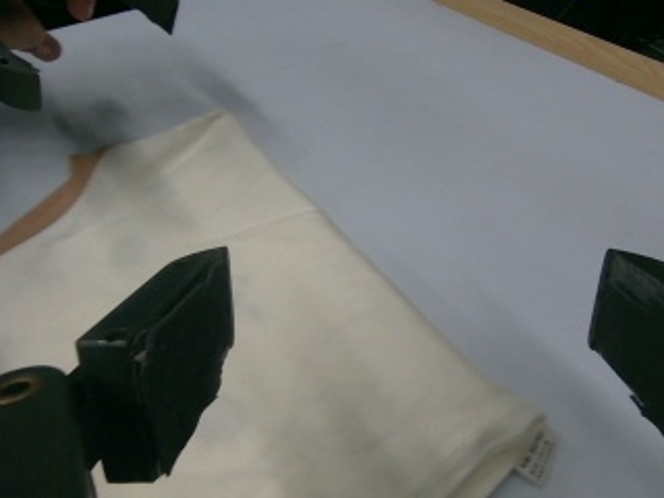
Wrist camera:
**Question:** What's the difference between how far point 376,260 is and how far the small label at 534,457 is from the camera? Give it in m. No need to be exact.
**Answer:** The gap is 0.07 meters.

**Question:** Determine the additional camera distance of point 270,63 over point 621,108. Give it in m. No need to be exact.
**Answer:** It's 0.08 meters farther away.

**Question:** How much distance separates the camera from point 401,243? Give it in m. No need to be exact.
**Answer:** Roughly 0.24 meters.

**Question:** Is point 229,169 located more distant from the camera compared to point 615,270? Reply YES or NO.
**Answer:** YES

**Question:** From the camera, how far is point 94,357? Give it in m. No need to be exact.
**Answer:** Its depth is about 0.06 meters.

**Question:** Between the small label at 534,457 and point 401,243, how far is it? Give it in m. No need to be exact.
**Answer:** approx 0.12 meters

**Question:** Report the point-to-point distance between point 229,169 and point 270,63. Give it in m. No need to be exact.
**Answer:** About 0.14 meters apart.

